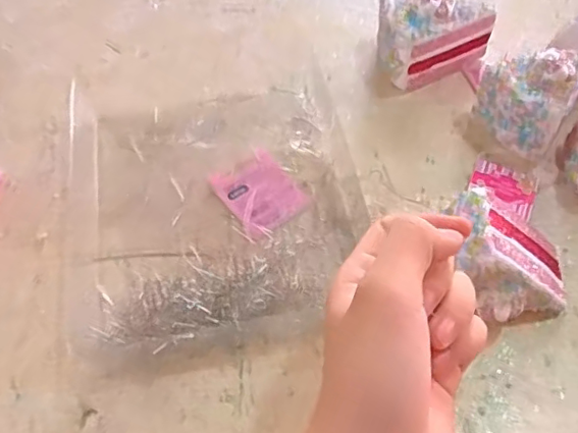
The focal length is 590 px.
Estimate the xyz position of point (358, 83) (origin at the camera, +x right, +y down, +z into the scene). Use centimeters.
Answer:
(5.6, -10.5, 46.1)

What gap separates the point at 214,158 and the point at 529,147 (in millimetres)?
220

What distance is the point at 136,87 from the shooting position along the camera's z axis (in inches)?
18.11

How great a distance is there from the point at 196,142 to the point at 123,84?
0.087 metres

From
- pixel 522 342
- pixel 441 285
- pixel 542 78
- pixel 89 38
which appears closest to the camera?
pixel 441 285

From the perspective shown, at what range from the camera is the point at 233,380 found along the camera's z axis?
331 millimetres

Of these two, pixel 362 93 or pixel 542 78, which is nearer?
pixel 542 78

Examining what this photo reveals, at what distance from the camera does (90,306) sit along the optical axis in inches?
14.03

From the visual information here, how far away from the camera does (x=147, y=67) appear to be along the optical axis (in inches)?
18.59

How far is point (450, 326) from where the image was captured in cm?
24.0

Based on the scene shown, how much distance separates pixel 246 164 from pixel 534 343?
0.219 metres

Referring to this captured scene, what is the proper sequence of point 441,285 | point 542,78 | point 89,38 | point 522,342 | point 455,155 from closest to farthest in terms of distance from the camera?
point 441,285
point 522,342
point 542,78
point 455,155
point 89,38

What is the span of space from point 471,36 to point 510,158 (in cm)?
10.4

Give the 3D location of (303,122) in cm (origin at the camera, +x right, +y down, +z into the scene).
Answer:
(1.2, -6.9, 43.5)

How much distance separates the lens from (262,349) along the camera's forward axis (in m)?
0.339

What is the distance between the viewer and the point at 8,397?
0.332 meters

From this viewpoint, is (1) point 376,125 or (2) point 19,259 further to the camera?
(1) point 376,125

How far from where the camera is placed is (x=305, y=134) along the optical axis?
42.6 centimetres

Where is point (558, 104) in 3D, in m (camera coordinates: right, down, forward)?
(0.178, -0.074, 0.373)

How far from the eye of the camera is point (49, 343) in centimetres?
34.8

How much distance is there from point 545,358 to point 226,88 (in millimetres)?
293

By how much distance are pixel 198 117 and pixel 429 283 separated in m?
0.254

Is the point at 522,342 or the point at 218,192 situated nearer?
the point at 522,342
